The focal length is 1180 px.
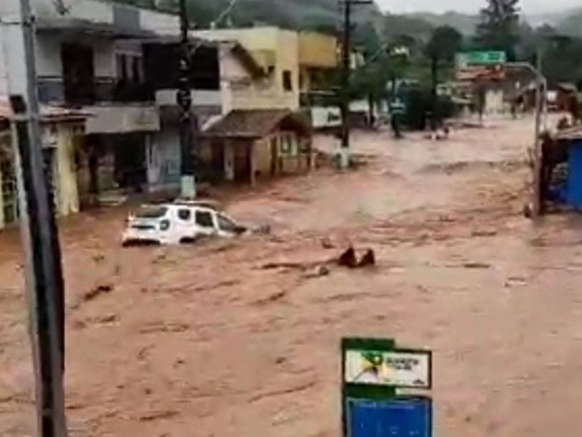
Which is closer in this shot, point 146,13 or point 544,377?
point 544,377

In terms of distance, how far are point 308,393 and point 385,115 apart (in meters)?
57.7

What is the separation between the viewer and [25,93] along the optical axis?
5.84 m

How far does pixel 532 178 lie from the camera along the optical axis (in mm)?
29293

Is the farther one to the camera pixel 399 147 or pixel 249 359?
pixel 399 147

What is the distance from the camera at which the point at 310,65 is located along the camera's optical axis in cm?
5658

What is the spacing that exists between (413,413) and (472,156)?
41.8 m

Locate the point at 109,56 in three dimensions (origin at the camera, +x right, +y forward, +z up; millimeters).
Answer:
(-5053, 32712, 4506)

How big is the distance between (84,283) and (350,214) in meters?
10.3

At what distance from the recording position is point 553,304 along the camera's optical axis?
16821 millimetres

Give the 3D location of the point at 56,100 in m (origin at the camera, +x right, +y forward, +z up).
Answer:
(-5.85, 29.26, 2.92)

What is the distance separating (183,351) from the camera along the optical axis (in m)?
14.3

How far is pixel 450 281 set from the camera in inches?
735

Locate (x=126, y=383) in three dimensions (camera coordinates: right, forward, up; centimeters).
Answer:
(-179, 1280, -179)

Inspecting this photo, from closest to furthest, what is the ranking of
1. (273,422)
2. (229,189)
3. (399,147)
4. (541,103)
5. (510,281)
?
(273,422) → (510,281) → (541,103) → (229,189) → (399,147)

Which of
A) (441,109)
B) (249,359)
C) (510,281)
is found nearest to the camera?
(249,359)

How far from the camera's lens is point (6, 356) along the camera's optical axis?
46.7 ft

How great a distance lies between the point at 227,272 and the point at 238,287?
1.25 m

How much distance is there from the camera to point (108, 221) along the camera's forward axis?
86.1 feet

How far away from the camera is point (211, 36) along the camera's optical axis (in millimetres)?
43681

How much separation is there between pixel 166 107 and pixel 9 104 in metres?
28.5

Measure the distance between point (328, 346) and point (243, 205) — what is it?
15671 millimetres

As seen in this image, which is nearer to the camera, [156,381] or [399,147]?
[156,381]
